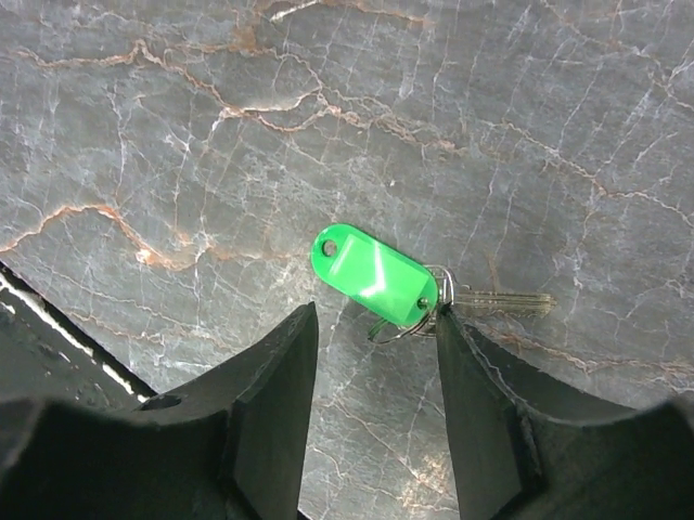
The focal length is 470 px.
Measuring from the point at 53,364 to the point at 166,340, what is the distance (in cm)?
5.6

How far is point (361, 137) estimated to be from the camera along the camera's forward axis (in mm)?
167

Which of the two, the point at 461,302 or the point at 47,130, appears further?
the point at 47,130

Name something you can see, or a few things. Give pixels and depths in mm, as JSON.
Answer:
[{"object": "table", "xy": [629, 130], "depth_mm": 142}]

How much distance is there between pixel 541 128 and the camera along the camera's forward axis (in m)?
0.15

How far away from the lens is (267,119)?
177 millimetres

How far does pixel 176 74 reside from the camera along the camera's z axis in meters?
0.19

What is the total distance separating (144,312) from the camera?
19.3 centimetres

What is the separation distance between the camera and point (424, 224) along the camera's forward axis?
161 mm

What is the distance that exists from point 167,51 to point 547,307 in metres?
0.17

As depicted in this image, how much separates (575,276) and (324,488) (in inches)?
4.60

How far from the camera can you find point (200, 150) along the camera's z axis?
185 mm

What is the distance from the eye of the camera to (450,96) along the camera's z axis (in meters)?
0.16

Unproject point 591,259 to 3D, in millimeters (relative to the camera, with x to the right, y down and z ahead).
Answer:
(79, 0, 146)

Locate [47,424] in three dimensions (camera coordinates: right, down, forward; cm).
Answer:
(-2.2, 1.2, 3.6)

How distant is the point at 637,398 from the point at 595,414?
10.1cm

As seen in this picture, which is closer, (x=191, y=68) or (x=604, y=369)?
(x=604, y=369)

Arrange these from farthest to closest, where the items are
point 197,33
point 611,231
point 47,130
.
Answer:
1. point 47,130
2. point 197,33
3. point 611,231
